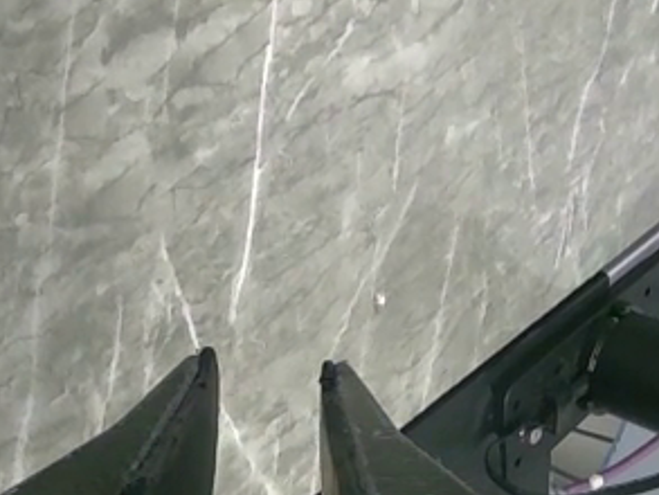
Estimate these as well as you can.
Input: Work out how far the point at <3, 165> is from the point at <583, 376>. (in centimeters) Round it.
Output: Close to 37 cm.
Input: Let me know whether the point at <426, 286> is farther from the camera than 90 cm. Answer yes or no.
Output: no
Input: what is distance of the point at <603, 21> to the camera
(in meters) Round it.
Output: Estimated at 0.45 m.
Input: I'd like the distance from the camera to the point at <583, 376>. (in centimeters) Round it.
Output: 52 cm or so.
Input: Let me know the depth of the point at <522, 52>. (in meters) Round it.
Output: Somewhere near 0.41 m.
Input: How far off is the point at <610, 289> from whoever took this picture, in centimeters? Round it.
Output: 53 cm, roughly.
